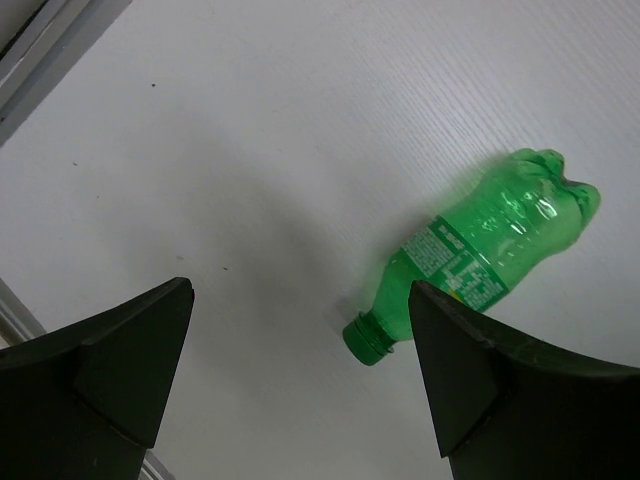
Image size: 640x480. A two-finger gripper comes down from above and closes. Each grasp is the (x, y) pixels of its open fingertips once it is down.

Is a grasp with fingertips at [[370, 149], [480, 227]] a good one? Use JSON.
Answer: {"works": false, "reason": "finger_hits_object"}

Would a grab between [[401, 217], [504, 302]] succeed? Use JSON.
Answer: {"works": true}

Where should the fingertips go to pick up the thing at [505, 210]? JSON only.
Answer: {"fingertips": [[412, 208], [490, 310]]}

